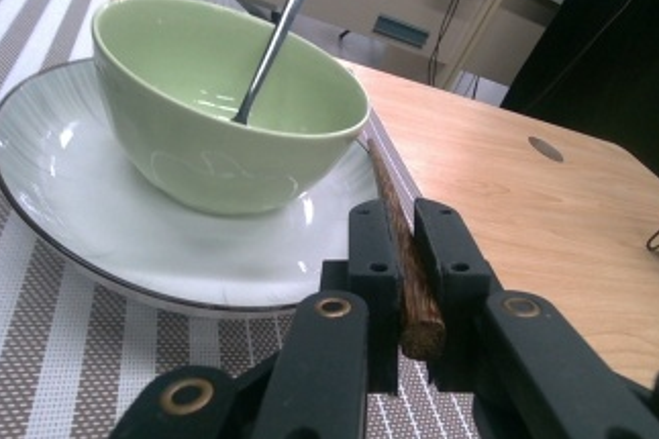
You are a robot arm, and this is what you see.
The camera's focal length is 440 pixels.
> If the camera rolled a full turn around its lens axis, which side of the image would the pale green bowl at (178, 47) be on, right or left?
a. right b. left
b
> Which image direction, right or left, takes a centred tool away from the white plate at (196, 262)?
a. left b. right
b
